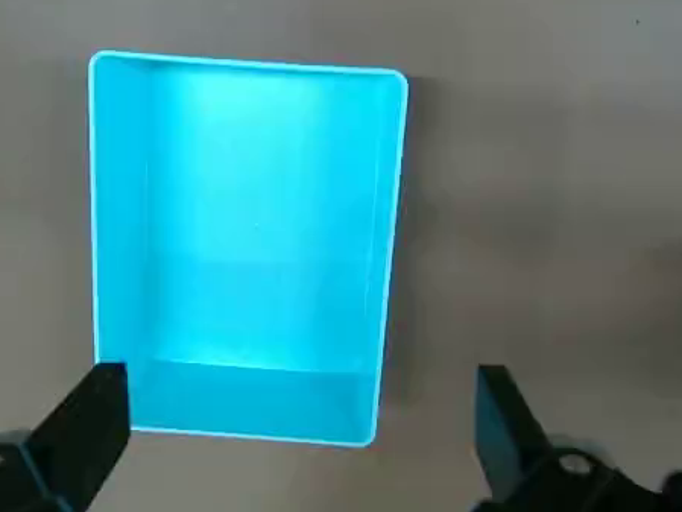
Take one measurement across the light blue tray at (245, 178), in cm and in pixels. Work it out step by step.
True size: about 33.2 cm
Opposite edges: (225, 435), (249, 62)
Size in pixels = sqrt((249 - 225)^2 + (435 - 62)^2) = 374 px
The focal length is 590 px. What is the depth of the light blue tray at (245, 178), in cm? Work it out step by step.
Distance = focal length * true size / size in pixels = 590 * 33.2 / 374 = 52.4 cm
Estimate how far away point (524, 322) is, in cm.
58.5
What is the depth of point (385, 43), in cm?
53.2
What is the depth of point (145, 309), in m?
0.577
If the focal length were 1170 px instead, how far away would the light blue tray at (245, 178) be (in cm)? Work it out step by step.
Distance = focal length * true size / size in pixels = 1170 * 33.2 / 374 = 103.9 cm
